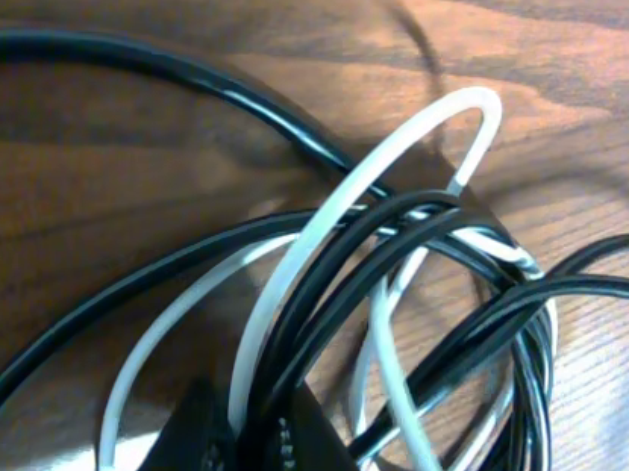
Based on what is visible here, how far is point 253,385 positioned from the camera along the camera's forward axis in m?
0.085

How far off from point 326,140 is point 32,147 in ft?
0.173

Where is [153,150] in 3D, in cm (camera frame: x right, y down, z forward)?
(-2.7, -1.4, 8.0)

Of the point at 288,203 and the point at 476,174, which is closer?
the point at 288,203

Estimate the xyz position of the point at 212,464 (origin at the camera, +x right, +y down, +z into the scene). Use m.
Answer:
(-0.016, 0.035, 0.074)

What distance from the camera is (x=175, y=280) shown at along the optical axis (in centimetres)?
8.7

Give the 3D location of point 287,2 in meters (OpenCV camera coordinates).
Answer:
(-0.005, -0.042, 0.088)

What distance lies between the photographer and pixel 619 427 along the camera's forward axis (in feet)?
0.660

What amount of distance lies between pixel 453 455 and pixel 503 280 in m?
0.056

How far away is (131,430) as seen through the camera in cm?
8.9

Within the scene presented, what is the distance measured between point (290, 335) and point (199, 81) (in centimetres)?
4.6

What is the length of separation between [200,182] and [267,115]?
0.017 m

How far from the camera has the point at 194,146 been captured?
84mm

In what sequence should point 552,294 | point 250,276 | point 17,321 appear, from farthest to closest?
point 552,294 > point 250,276 > point 17,321

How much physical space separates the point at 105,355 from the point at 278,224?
3.9cm

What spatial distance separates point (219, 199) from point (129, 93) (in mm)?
24

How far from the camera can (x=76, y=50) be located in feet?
0.228

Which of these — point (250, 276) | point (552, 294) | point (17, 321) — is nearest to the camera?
point (17, 321)

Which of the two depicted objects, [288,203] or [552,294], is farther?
[552,294]

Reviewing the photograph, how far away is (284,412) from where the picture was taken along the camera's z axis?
8.3 cm

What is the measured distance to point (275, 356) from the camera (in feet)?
0.279

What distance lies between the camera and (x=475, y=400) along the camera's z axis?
145mm
